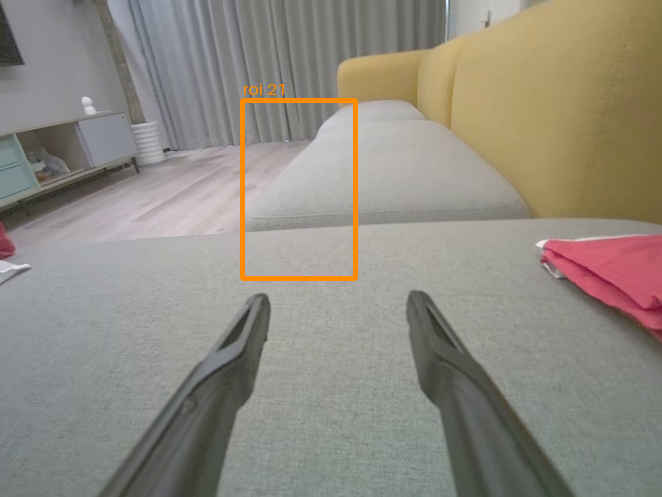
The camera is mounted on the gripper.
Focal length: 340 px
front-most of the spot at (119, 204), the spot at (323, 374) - the spot at (323, 374)
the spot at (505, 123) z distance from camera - 81.3 centimeters
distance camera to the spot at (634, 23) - 44.7 centimeters
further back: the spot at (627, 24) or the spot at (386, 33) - the spot at (386, 33)
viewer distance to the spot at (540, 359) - 22.1 centimeters
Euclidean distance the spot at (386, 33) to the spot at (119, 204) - 268.8 centimeters
